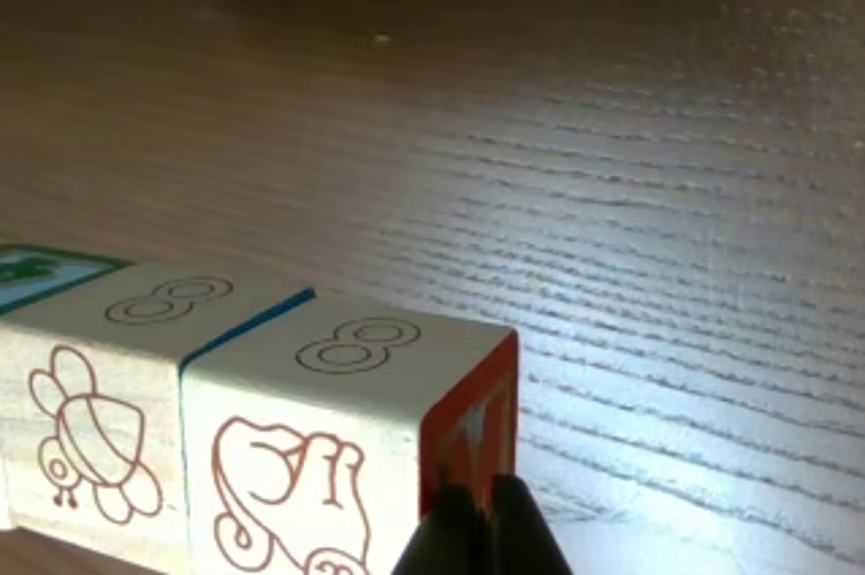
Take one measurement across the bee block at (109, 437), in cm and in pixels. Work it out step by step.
Physical span ≈ 3.9 cm
Edges: (76, 544), (164, 267)
Apparent span = √((164 − 76)² + (544 − 267)²) = 291 px
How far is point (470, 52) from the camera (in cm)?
19.7
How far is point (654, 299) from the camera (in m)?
0.197
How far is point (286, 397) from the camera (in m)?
0.096
